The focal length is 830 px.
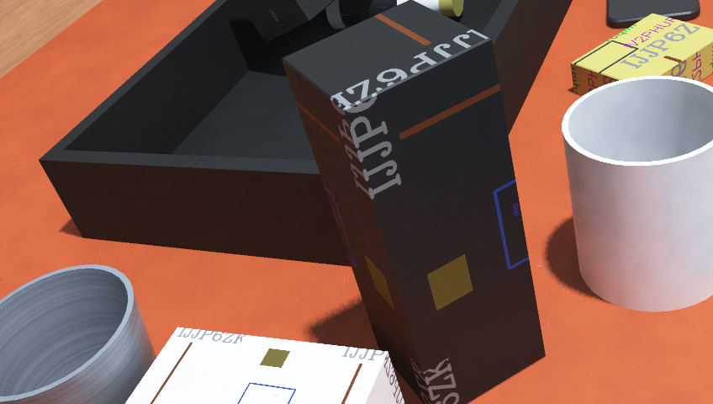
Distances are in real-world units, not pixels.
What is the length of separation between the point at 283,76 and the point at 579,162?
41.8 cm

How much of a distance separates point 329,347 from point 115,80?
59.0 centimetres

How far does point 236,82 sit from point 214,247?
9.96 inches

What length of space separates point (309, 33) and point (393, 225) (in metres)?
0.527

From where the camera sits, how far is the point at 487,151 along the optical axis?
358mm

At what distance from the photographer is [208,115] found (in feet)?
2.474

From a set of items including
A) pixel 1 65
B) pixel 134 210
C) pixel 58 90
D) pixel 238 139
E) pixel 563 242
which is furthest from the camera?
pixel 1 65

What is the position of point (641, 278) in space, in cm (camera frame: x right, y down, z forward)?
(14.9, 4.0, 43.4)

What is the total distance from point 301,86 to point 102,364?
0.157 m

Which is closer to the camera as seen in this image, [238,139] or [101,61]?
[238,139]

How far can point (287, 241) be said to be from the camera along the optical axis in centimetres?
55.0

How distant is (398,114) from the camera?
1.077ft

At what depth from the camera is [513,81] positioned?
0.616m

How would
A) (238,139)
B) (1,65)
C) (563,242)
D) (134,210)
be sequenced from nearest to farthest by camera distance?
(563,242) < (134,210) < (238,139) < (1,65)

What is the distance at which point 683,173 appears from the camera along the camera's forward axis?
0.392 meters

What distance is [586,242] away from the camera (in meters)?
0.449

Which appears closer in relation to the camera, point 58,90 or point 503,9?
point 503,9

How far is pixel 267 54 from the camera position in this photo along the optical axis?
0.829 m

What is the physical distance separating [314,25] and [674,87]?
1.574ft

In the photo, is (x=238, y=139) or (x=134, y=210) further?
(x=238, y=139)

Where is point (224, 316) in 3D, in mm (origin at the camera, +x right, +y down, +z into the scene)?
(-85, 73, 531)

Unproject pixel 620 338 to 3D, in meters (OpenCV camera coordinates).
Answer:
(0.139, 0.072, 0.437)

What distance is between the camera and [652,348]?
427 millimetres
